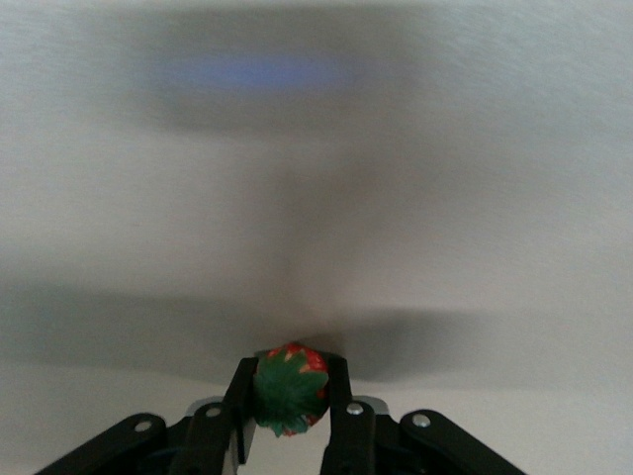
[request] What is the distance between the camera and pixel [496, 19]? Answer in cm. Tell me briefly.
[reply] The distance between the lens and pixel [496, 19] is 10 cm.
[request] How far off is pixel [496, 19] from pixel [107, 274]? Answer in cm. Tell me briefly.
[reply] Going straight from pixel [107, 274] to pixel [496, 19] covers 15 cm.
[request] Given 30 cm, is pixel [45, 421] nearer the camera than that? Return a boolean.
[reply] true
[request] Of pixel [473, 68] and pixel [107, 274], which lies nearer to the camera? Tell me briefly.
[reply] Of pixel [473, 68] and pixel [107, 274], the camera is closer to pixel [473, 68].
[request] Would pixel [393, 285] be farther from the viewpoint than pixel [181, 88]? Return a boolean.
[reply] true
[request] From where this photo was taken, how far away is pixel [112, 133]? Answer in cm. Tell me briefly.
[reply] Pixel [112, 133] sits 12 cm from the camera.
